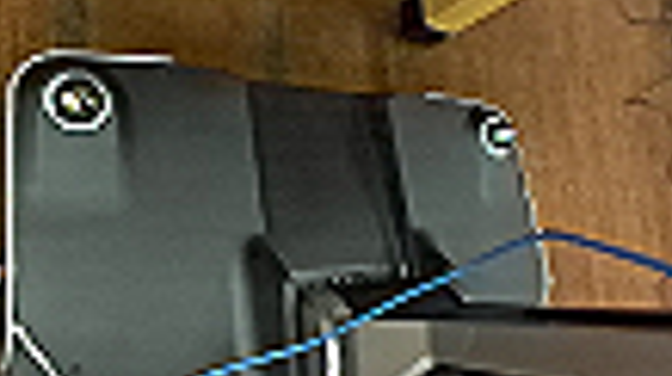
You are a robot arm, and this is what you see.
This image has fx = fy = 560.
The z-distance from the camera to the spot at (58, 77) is 49.4 cm.
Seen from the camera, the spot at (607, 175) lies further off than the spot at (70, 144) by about 92.0 cm.
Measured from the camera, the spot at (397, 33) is 112.3 cm away.
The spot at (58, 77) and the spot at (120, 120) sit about 6.4 cm from each other.
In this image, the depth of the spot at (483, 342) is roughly 36.9 cm.
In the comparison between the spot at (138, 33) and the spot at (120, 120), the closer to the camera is the spot at (120, 120).
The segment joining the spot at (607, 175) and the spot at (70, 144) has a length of 129.5 cm.
